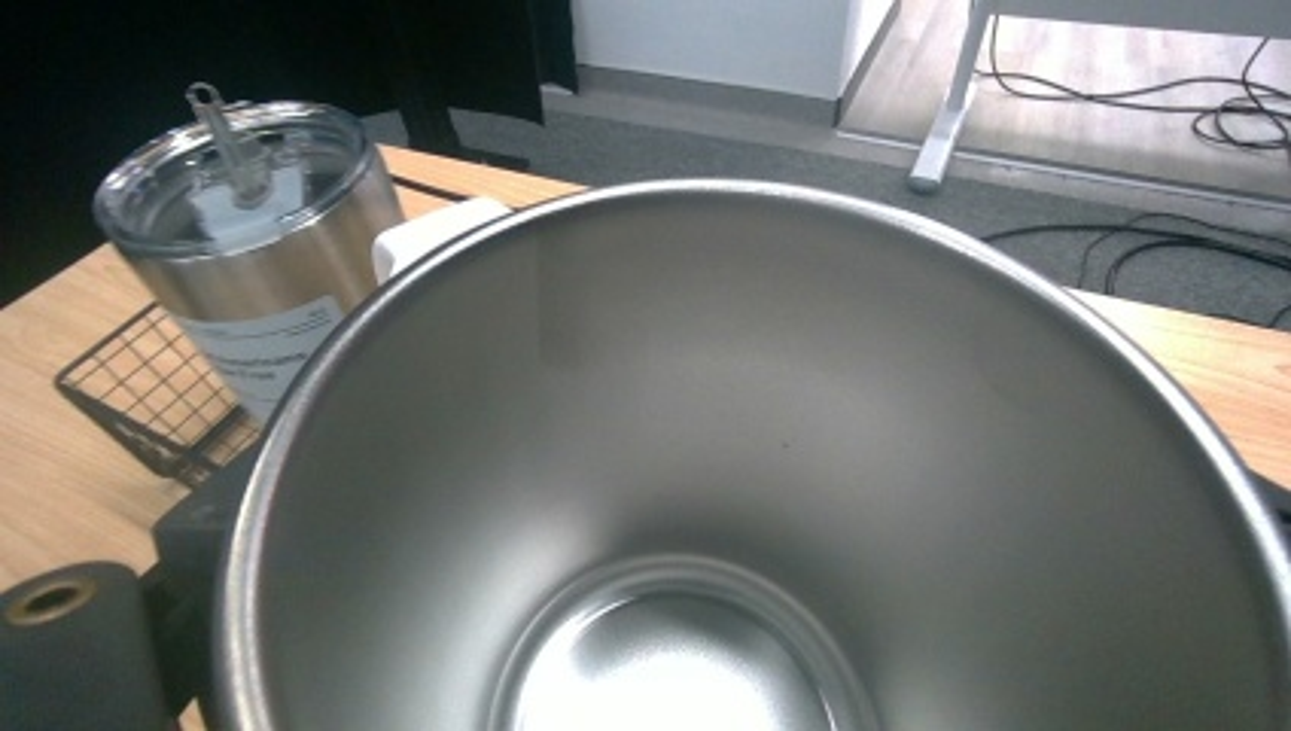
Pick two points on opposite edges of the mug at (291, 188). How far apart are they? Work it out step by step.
True size ≈ 8.7 cm
Edge pixels: (172, 312), (358, 119)
Size in pixels = sqrt((358 - 172)^2 + (312 - 119)^2) = 268 px
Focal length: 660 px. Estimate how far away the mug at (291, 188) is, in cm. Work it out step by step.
Depth = focal length * true size / size in pixels = 660 * 8.7 / 268 = 21.4 cm
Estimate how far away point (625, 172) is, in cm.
165.4
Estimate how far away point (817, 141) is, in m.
1.671
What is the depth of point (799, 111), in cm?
171.8
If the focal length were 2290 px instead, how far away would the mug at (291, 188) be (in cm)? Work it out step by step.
Depth = focal length * true size / size in pixels = 2290 * 8.7 / 268 = 74.3 cm
